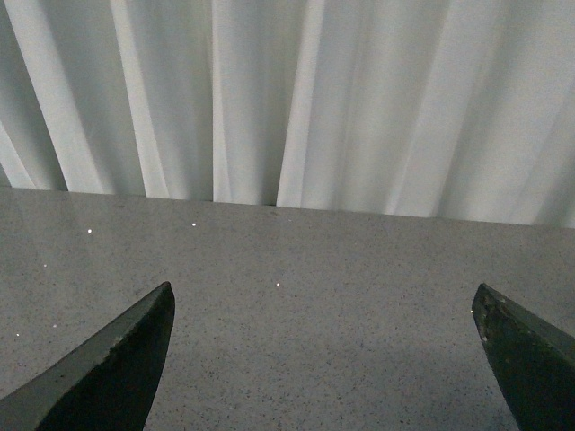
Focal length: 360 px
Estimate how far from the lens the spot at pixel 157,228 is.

60 cm

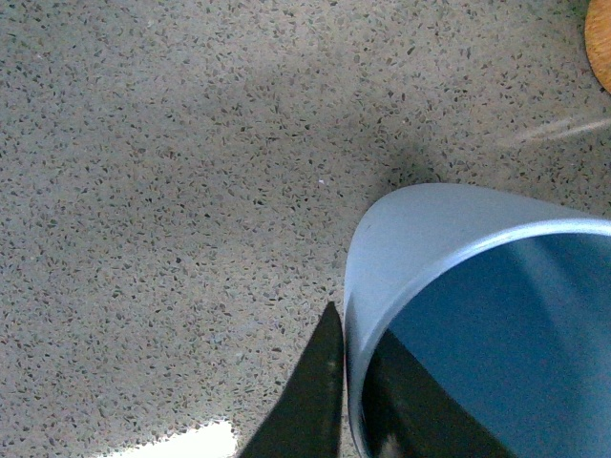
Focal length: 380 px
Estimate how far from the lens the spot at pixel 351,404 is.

8 cm

